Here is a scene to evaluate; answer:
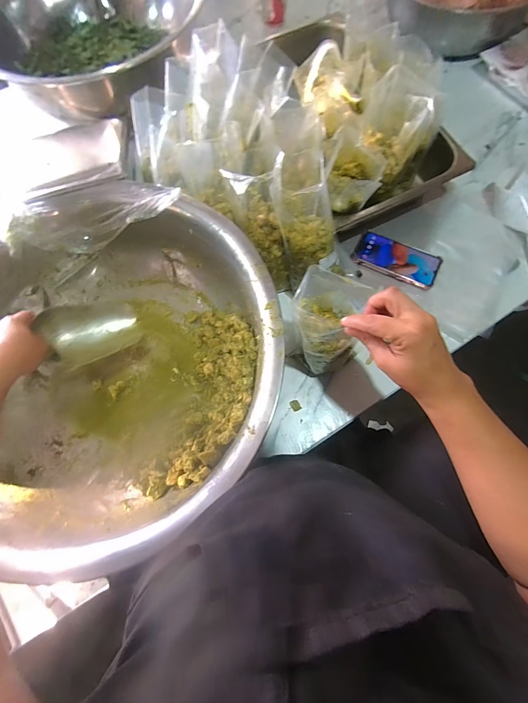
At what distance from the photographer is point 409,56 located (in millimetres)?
488

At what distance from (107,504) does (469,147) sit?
41.75 inches

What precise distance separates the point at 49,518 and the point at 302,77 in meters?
0.853

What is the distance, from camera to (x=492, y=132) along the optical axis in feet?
2.336

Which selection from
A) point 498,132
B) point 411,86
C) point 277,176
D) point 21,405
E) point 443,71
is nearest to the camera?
point 277,176

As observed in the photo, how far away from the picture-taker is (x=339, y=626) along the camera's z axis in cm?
16.3

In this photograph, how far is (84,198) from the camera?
496 millimetres

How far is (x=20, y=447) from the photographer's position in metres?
0.508

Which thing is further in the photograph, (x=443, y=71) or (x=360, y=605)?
(x=443, y=71)

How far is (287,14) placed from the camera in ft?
2.830

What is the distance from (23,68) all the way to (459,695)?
131.3 cm

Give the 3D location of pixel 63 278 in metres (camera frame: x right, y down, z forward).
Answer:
(-0.389, -0.142, 0.587)

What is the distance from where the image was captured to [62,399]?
56.1 cm

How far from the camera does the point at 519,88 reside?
2.338 feet

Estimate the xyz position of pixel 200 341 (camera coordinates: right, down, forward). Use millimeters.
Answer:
(-121, -20, 581)

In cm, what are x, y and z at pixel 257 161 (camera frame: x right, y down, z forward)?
(-1.3, -34.1, 54.3)

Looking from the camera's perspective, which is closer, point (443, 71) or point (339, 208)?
point (339, 208)

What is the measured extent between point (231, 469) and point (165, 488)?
17.4 centimetres

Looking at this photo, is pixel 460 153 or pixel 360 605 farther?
pixel 460 153

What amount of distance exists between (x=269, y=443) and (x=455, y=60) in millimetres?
1062

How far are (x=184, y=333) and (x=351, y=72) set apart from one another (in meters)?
0.581

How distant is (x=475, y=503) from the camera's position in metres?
0.303

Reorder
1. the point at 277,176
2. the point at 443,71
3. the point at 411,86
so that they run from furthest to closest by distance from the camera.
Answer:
the point at 443,71
the point at 411,86
the point at 277,176
